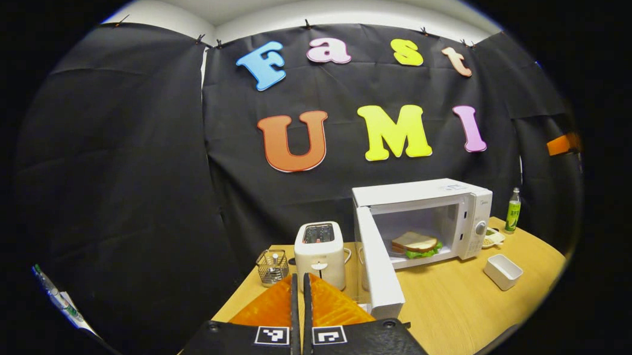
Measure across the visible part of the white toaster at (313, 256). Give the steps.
Real size ≈ 11.6 cm
Edges: (294, 258), (344, 255)
Apparent size = √((344 - 294)² + (258 - 255)²) = 50 px
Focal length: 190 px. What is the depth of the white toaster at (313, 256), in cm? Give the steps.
Distance = focal length × real size / apparent size = 190 × 11.6 / 50 = 44.1 cm
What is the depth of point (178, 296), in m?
0.558
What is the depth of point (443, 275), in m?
0.387
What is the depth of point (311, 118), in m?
0.794
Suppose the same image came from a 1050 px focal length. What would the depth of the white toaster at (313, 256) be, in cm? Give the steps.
Distance = focal length × real size / apparent size = 1050 × 11.6 / 50 = 243.6 cm
